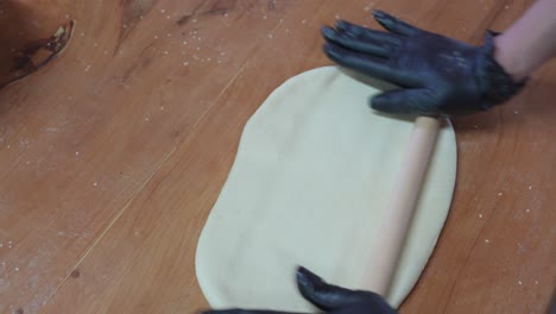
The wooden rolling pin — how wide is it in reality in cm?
Approx. 2.6 cm.
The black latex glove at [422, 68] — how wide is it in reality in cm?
Approx. 9.0 cm.
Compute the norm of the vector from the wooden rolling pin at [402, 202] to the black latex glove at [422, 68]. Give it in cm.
Approx. 15.1 cm.
